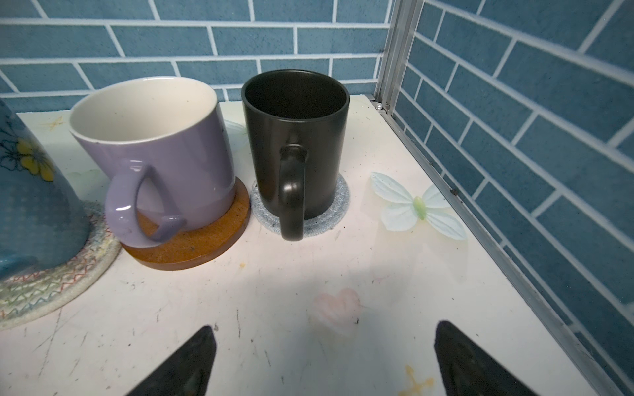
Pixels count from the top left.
<question>If the arm must grab whichever item is horizontally nearer the right edge of the image, which does it take, the pale woven round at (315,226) or the lavender cup at (148,125)?</question>
<answer>The pale woven round</answer>
<question>Counting objects from the left edge of the photo, would the lavender cup at (148,125) be counted before the pale woven round?</question>
<answer>Yes</answer>
<question>If this photo were flipped upside down, would the pale woven round appear above the lavender cup at (148,125)?</question>
<answer>Yes</answer>
<question>If y counts upward from the bottom of the image, does min(y of the pale woven round, y of the black cup at (296,103)) equal the y of the pale woven round?</question>
<answer>Yes</answer>
